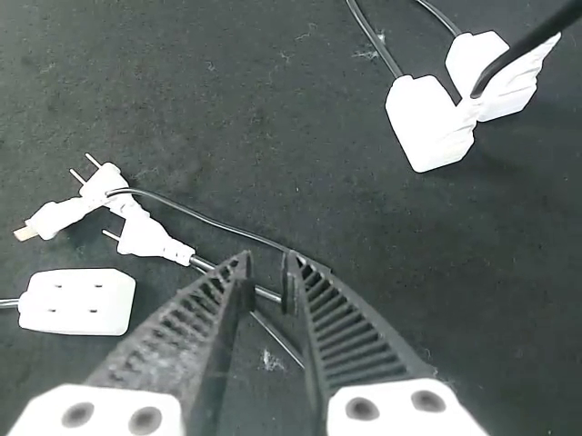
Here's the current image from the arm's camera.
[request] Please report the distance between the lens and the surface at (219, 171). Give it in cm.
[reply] Looks like 24.3 centimetres.
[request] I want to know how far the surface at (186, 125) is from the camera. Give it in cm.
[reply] I'd say 25.9 centimetres.
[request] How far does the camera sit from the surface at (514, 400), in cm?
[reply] Roughly 18.1 centimetres from the viewpoint.
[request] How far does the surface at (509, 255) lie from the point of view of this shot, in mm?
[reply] I'd say 206 millimetres.
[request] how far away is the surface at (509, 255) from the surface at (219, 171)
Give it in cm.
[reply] About 16.1 centimetres apart.
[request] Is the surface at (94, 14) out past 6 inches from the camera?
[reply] yep
